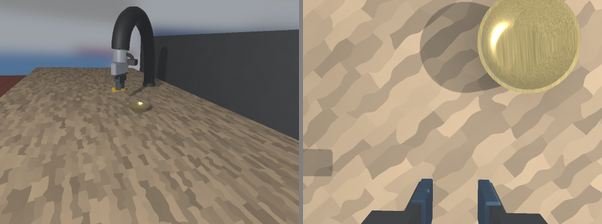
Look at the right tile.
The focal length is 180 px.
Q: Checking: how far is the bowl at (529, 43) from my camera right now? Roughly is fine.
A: Estimated at 7 inches.
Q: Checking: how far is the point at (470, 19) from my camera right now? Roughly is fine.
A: Estimated at 7 inches.
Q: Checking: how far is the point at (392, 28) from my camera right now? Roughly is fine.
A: Estimated at 7 inches.
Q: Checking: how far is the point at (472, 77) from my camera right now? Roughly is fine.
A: Estimated at 7 inches.
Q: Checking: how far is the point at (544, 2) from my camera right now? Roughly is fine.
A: Estimated at 6 inches.
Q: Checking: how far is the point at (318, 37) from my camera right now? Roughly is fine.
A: Estimated at 7 inches.
